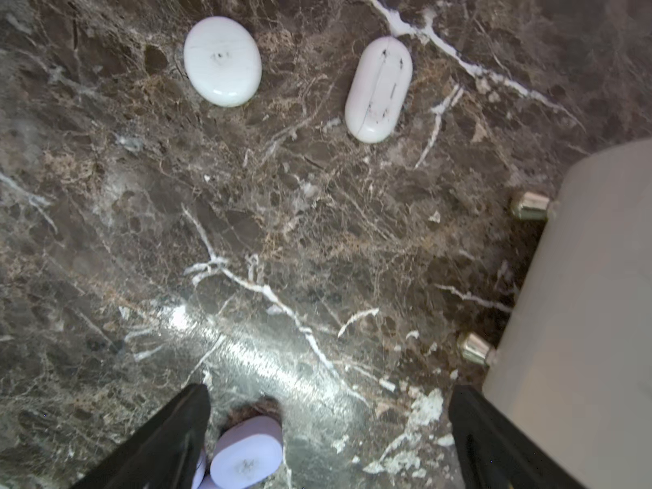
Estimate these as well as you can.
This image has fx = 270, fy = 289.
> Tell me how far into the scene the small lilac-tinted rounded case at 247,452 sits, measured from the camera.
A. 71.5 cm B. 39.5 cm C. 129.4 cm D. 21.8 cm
D
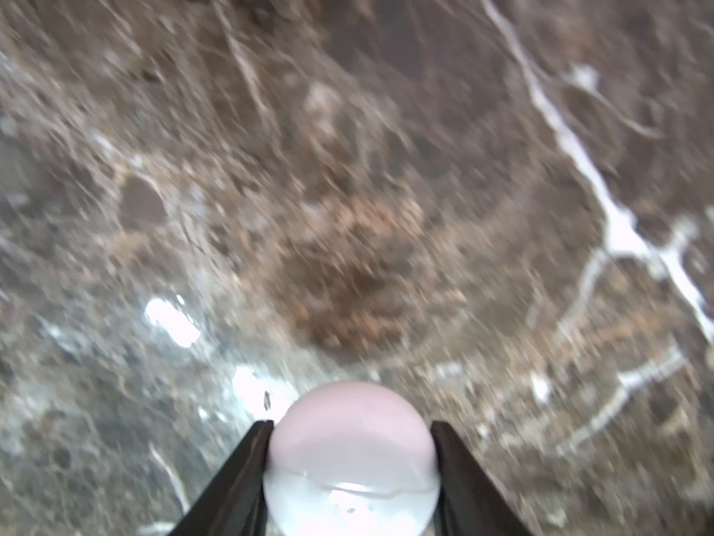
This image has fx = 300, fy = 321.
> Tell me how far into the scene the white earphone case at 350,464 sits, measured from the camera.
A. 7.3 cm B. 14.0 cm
A
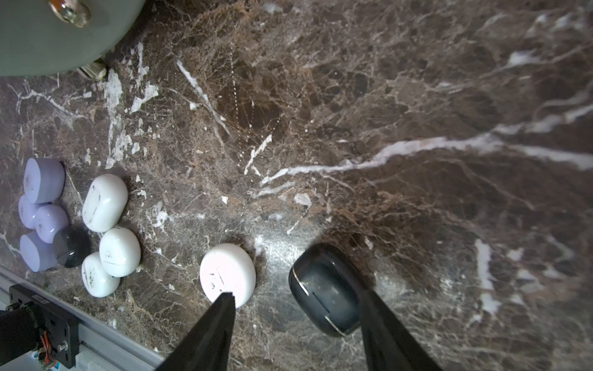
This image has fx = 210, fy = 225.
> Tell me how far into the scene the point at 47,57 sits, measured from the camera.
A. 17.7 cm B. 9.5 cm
A
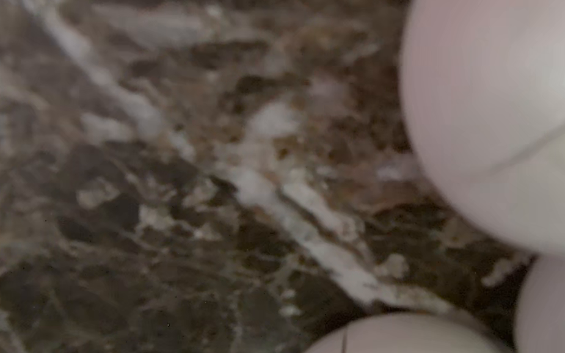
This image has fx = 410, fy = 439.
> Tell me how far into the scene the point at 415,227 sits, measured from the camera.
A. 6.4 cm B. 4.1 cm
A
